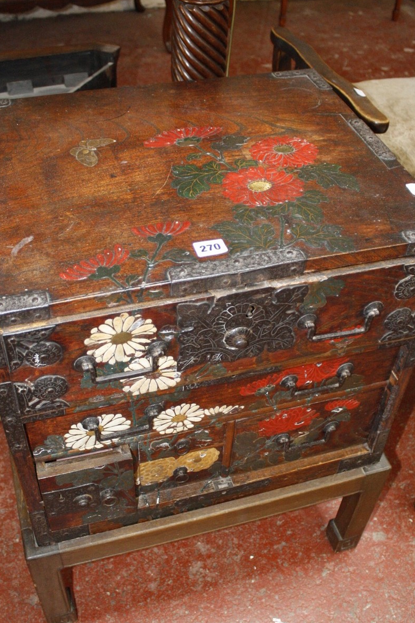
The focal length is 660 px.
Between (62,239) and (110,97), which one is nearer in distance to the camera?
(62,239)

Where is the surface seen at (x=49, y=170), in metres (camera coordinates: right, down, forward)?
(-0.25, -0.22, 1.03)

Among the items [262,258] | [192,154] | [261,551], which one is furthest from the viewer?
[261,551]

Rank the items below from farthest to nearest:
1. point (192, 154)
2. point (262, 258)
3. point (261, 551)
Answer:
1. point (261, 551)
2. point (192, 154)
3. point (262, 258)

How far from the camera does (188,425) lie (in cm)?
104

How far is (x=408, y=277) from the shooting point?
0.95 m

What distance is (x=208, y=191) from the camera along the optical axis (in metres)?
1.01

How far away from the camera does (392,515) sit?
1488 millimetres

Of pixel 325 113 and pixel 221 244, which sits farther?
pixel 325 113

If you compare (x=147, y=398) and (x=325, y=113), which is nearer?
(x=147, y=398)

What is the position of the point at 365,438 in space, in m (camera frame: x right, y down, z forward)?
(0.30, 0.24, 1.23)

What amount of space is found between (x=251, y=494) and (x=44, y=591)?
0.41m

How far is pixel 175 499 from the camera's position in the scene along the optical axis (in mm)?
1132

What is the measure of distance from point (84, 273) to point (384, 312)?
0.45m

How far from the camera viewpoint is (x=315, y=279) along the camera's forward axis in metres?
0.89

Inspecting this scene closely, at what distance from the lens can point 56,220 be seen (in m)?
0.93

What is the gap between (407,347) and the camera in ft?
3.49

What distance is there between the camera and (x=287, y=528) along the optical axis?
1.46m

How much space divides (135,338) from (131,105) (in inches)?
20.9

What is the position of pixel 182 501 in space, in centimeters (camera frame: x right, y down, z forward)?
(-4, 33, 114)

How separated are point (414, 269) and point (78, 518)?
66 cm

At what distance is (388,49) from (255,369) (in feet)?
8.71

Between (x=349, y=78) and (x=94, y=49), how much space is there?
5.03 ft
